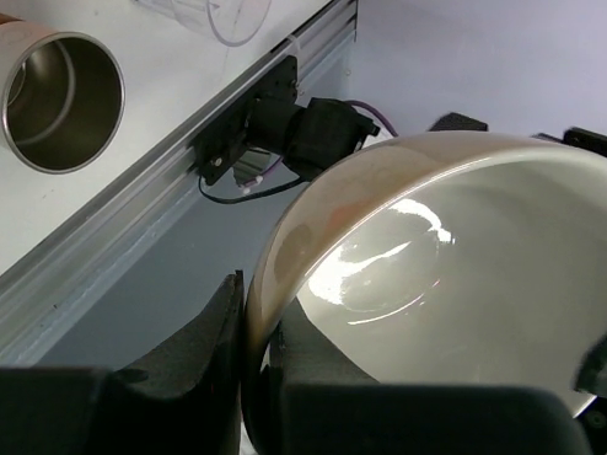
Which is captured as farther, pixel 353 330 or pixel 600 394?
pixel 353 330

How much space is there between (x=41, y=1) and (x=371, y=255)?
276mm

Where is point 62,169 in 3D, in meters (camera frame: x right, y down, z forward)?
(-0.137, -0.033, 0.266)

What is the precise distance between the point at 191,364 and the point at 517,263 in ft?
0.425

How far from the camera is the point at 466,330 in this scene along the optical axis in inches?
7.05

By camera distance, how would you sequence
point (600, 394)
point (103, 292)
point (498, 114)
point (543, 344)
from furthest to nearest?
point (498, 114)
point (103, 292)
point (543, 344)
point (600, 394)

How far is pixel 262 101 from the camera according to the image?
0.550 metres

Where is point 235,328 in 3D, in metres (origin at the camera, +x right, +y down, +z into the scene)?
(-0.014, 0.021, 0.101)

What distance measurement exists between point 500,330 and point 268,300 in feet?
0.346

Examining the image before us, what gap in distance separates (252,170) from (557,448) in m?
0.606

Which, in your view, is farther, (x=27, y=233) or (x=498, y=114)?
(x=498, y=114)

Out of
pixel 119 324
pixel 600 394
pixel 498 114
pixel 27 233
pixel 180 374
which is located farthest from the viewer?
pixel 498 114

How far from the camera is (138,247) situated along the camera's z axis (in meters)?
0.481

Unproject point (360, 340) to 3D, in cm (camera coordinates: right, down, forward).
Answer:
(2.1, 4.2, 18.1)

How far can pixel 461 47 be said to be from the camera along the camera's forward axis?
27.10 inches

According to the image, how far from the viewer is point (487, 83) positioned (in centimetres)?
70.5

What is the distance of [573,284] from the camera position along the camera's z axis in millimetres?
158

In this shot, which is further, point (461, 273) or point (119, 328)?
point (119, 328)

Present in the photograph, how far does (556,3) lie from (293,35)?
32.1 cm

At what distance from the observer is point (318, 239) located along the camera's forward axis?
0.355ft

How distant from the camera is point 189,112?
19.02 inches

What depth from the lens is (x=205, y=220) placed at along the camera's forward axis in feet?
1.935

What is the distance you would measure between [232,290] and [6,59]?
18.4 cm
